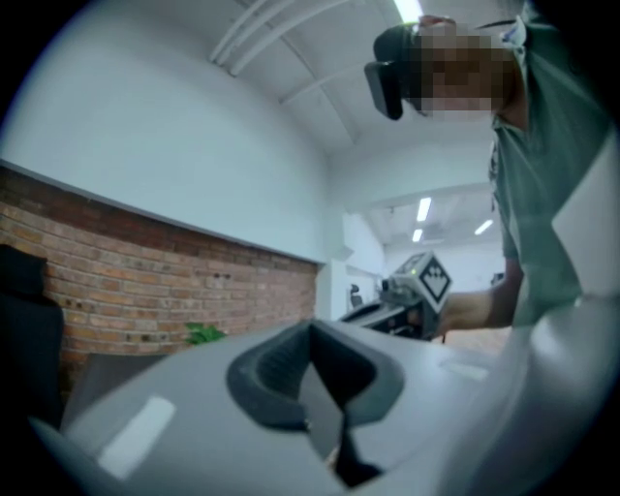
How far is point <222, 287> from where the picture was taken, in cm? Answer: 76.6 centimeters
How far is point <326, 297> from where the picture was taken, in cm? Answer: 149.2 centimeters
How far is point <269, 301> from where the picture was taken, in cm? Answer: 104.3 centimeters
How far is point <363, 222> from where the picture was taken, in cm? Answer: 330.7 centimeters
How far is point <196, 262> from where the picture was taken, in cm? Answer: 66.0 centimeters
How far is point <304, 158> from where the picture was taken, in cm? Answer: 146.6 centimeters
